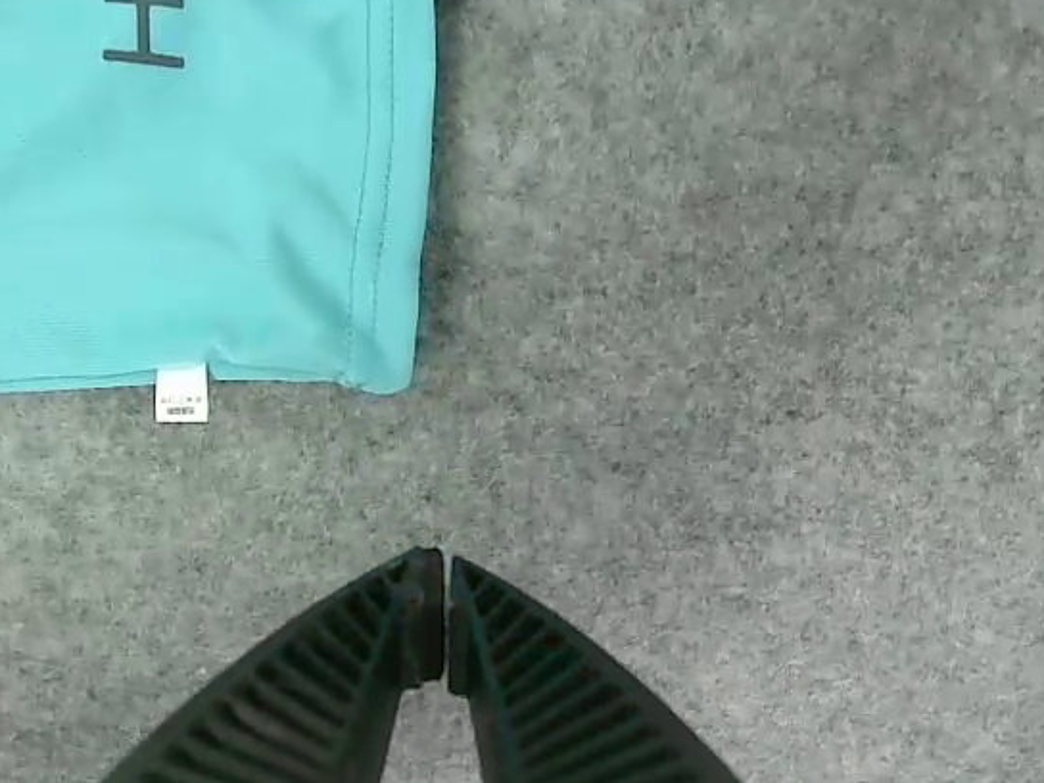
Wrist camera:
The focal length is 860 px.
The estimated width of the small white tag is 1.5 cm.
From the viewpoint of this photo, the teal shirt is 22.9 cm away.
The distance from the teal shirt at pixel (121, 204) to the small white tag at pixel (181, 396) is 5.3 cm.
